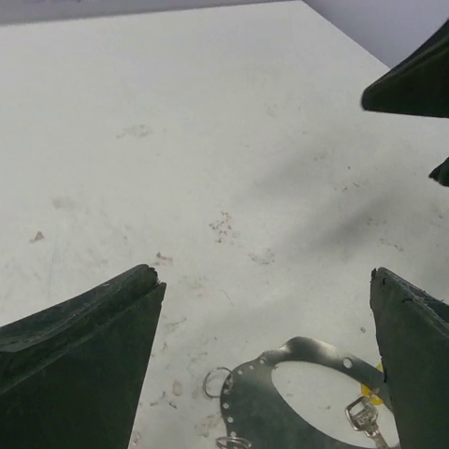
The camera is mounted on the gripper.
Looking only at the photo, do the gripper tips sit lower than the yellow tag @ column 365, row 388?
no
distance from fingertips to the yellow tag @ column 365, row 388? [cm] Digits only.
22.6
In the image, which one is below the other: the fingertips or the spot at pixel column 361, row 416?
the spot at pixel column 361, row 416
